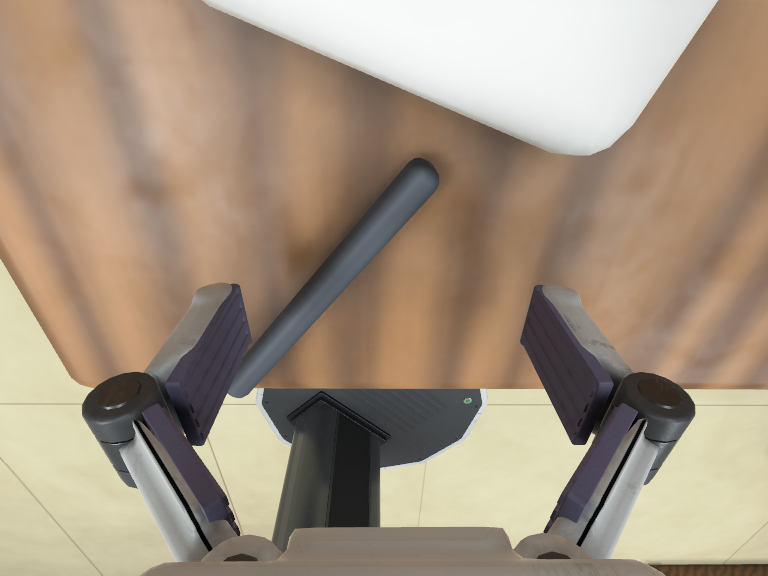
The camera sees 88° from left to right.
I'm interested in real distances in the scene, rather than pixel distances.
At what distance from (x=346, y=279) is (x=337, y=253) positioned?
0.010m

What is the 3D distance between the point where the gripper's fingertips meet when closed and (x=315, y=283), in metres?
0.034

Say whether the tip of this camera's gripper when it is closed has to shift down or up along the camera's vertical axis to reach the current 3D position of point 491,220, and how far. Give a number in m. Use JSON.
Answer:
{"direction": "up", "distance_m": 0.034}

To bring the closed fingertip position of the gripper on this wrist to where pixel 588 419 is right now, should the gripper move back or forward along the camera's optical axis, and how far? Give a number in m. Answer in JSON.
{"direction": "back", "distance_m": 0.036}

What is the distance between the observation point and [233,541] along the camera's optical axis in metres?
0.063

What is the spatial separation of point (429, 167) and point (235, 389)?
13.1 cm

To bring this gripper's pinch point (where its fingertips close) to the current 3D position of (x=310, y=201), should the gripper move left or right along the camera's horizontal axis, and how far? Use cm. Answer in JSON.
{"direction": "left", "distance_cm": 2.8}

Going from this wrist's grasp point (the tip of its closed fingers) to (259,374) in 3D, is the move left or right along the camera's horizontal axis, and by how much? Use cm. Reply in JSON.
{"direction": "left", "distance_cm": 5.7}

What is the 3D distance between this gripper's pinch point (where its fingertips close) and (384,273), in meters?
0.032

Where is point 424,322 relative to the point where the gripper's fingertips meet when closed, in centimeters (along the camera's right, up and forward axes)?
(1.7, -0.7, 4.3)

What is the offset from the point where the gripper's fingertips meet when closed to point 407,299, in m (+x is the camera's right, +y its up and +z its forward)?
(0.009, 0.003, 0.036)

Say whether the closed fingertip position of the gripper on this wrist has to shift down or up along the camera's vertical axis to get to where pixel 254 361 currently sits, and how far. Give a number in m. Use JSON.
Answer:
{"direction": "down", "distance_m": 0.024}

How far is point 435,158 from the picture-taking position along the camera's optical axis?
5.46 inches

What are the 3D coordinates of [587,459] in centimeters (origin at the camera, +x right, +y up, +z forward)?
(4.0, -3.3, 7.7)

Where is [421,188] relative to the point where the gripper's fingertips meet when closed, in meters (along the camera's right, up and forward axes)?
(0.011, 0.041, -0.006)

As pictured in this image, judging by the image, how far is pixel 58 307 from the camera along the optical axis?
172mm

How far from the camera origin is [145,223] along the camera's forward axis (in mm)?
151

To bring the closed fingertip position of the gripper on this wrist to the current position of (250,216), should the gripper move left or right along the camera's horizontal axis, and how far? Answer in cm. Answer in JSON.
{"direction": "left", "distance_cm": 5.2}

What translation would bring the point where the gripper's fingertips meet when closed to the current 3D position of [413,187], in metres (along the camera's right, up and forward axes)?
(0.009, 0.042, -0.006)
